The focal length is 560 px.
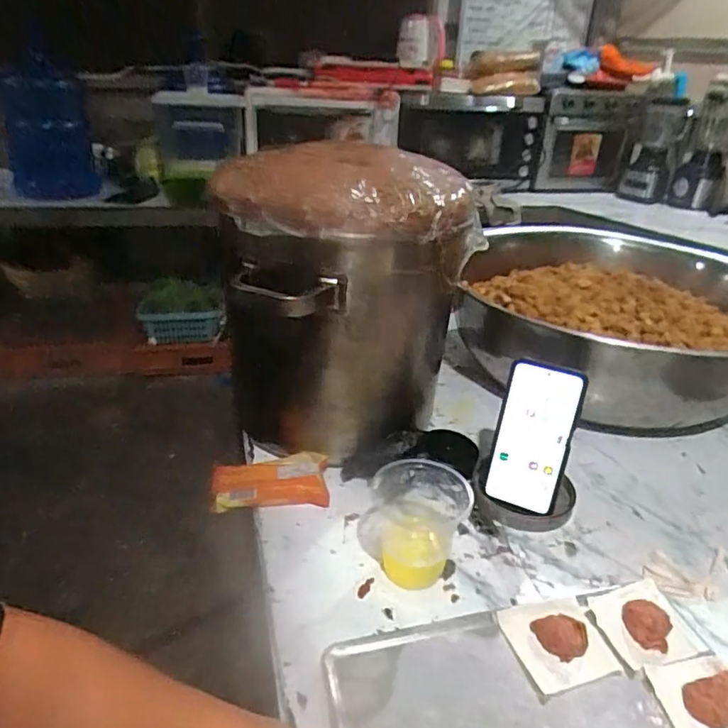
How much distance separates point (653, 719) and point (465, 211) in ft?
1.556

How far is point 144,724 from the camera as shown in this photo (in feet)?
0.952

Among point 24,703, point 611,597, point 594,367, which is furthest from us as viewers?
point 594,367

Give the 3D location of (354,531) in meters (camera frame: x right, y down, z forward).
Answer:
(-0.010, 0.174, 0.587)

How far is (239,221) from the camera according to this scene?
536 mm

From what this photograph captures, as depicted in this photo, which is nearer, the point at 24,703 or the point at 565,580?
the point at 24,703

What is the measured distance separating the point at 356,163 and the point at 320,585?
1.355ft

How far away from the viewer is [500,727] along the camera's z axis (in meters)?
0.425

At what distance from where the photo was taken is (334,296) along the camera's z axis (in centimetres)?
55.4

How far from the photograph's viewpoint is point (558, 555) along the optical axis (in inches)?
23.03

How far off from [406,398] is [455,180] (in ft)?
0.843

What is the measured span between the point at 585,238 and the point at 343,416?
31.70 inches

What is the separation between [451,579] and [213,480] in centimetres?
28.0

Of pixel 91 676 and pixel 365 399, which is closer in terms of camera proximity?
pixel 91 676

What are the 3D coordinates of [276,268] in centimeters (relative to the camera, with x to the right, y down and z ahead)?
(-8.8, -9.6, 56.3)

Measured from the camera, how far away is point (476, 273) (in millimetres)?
1247

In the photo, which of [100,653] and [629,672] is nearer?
[100,653]

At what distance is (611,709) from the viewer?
437 millimetres

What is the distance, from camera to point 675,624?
497mm

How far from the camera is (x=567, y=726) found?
42.5 centimetres

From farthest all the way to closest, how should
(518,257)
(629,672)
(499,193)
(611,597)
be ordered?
(499,193) → (518,257) → (611,597) → (629,672)

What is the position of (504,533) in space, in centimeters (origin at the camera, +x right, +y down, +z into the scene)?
(15.2, 18.4, 60.8)

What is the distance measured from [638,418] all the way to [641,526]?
210 millimetres
